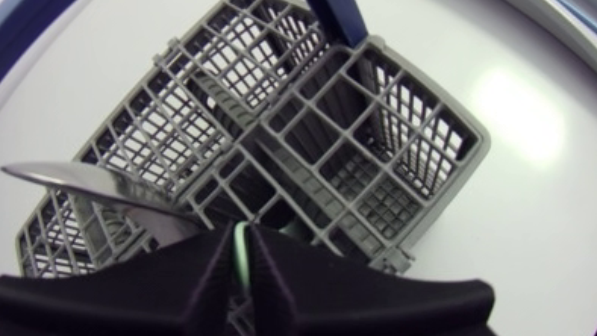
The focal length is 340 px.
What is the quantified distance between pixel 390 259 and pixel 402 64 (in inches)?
2.74

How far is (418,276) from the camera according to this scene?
206 mm

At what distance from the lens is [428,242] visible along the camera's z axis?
0.690 ft

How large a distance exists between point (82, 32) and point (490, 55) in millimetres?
546

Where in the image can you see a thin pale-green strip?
(240, 258)

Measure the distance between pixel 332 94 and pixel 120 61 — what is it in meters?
0.343

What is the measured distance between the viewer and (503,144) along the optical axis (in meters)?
0.212

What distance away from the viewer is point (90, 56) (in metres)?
0.397

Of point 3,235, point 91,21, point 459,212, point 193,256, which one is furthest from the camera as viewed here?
point 91,21

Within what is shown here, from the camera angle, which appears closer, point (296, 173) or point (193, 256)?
point (193, 256)

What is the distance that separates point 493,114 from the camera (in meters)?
0.220

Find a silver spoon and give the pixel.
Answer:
[79,182]

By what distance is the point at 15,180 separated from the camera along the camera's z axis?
373 millimetres

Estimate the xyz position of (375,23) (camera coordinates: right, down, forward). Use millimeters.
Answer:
(70, -122, 273)

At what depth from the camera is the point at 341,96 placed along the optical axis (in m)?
0.137

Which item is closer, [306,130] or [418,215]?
[418,215]

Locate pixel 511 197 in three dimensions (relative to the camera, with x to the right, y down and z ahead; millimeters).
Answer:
(145, 22, 200)

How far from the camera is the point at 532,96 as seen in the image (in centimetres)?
21.3
